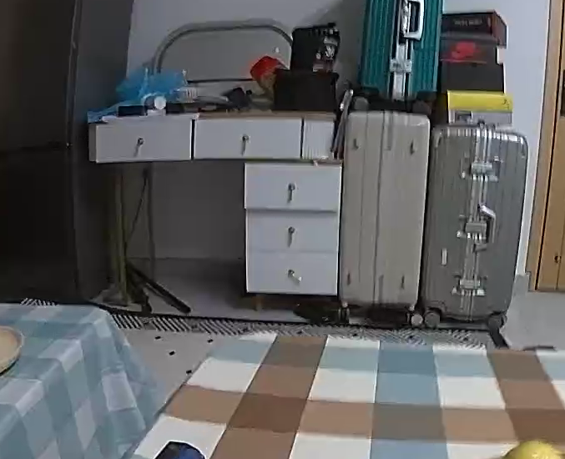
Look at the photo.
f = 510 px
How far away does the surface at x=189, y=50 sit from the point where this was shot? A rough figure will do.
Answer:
260 cm.
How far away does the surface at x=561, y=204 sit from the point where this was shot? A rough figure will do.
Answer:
241 cm.
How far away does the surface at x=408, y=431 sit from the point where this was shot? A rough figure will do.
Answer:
44 cm.
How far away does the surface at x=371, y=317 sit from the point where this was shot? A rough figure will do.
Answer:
202 cm.
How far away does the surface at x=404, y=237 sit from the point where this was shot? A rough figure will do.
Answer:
199 cm.
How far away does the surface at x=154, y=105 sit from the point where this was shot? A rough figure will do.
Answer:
221 cm.
